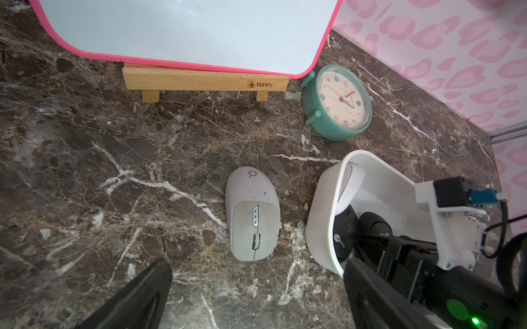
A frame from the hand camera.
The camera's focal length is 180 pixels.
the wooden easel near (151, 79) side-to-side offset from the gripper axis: left: 109 millimetres
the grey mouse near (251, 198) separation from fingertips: 119 millimetres
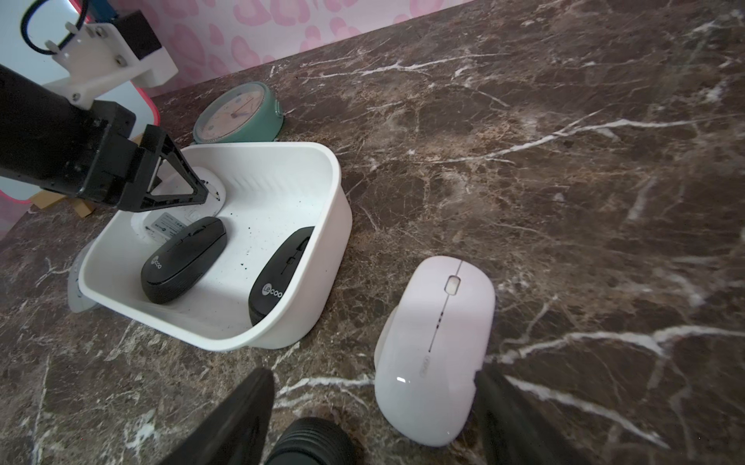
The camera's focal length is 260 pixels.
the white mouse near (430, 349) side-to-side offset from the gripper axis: right: 35 millimetres
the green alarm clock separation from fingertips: 373 millimetres
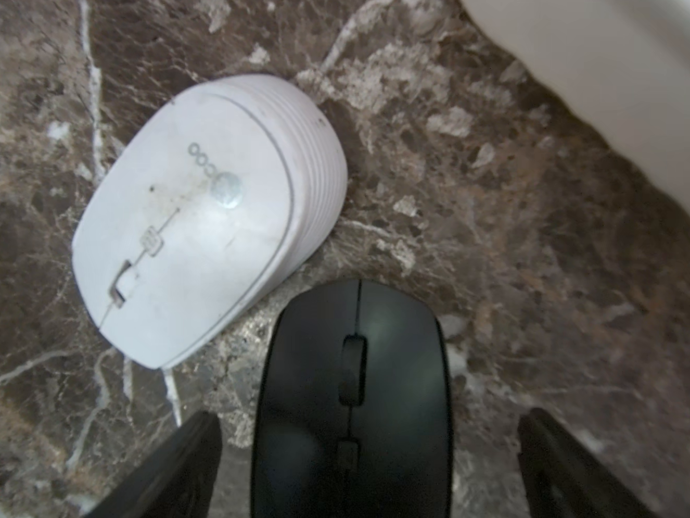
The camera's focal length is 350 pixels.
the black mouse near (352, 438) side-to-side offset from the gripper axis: left: 4 millimetres
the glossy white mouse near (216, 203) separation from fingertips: 71 millimetres
